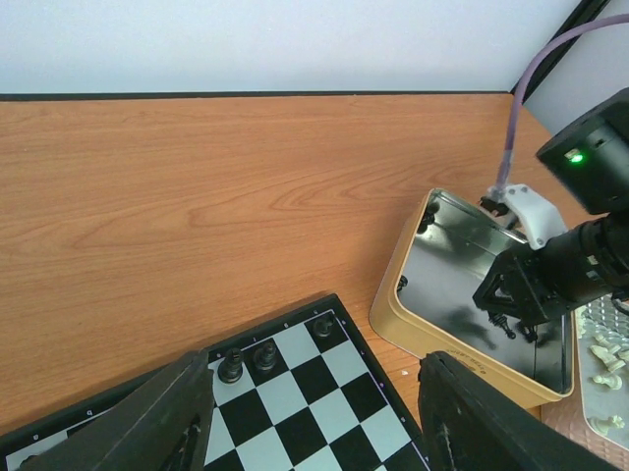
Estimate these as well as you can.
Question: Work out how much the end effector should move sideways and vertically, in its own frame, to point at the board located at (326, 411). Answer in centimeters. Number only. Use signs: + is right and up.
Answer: 0.9, -18.5

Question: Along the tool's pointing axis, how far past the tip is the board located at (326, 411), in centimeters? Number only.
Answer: 14.8

